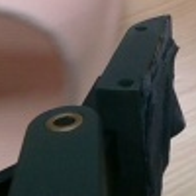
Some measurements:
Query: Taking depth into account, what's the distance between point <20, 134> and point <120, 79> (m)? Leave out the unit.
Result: 0.130
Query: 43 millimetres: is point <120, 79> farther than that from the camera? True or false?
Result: true
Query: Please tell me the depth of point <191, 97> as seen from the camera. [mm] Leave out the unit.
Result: 212
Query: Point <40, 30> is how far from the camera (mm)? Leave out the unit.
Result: 139
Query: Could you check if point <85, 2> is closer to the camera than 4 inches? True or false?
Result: false
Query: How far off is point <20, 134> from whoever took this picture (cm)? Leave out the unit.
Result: 20.4
